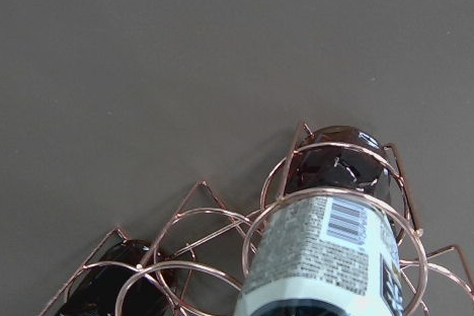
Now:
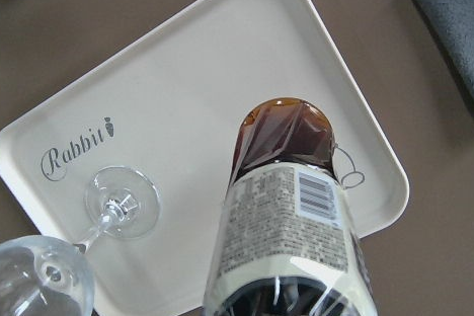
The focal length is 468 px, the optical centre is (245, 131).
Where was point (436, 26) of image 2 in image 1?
out of view
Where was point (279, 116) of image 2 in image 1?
moved
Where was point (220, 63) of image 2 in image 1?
out of view
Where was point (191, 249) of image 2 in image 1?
out of view
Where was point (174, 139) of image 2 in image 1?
out of view
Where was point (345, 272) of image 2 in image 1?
moved
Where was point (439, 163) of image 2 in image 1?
out of view
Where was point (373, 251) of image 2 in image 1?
out of view
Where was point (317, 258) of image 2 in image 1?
moved
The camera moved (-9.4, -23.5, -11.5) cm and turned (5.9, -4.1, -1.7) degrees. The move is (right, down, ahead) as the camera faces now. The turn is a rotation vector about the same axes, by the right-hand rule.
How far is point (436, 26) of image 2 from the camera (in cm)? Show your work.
In image 1: out of view, so can't triangulate
Estimated depth ≈ 32.8 cm
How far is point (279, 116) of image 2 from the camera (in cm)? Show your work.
In image 1: it moved, so can't triangulate
Estimated depth ≈ 25.5 cm
